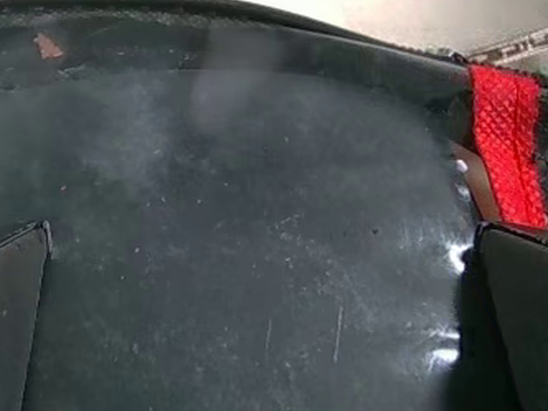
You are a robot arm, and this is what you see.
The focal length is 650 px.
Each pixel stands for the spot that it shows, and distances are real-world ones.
[request] Straight-line distance, the spot at pixel (60, 335) to the spot at pixel (240, 240)? Roughly is fine. Don't use digits.
[reply] three centimetres
[request] Depth of the spot at pixel (383, 177) from the viewer? Roughly is fine. Don't use digits.
[reply] twelve centimetres
[request] I need to know which of the spot at pixel (240, 240) and the spot at pixel (321, 38) is farther from the camera.
[reply] the spot at pixel (321, 38)
[request] What is the distance between the spot at pixel (467, 109) and the spot at pixel (383, 177), measured point to point? Roughly is fine. Don't use digits.
[reply] two centimetres
[request] Figure out whether the spot at pixel (60, 335) or the spot at pixel (60, 76) is nearer the camera.
[reply] the spot at pixel (60, 335)
[request] Give the depth of the spot at pixel (222, 81) relative to the camera. Roughly is fine. Don't use digits.
[reply] twelve centimetres
[request] Not the pixel distance, the real one: how far is the spot at pixel (222, 81) from the spot at pixel (321, 38)? Roughly is fine. Don't use digits.
[reply] two centimetres
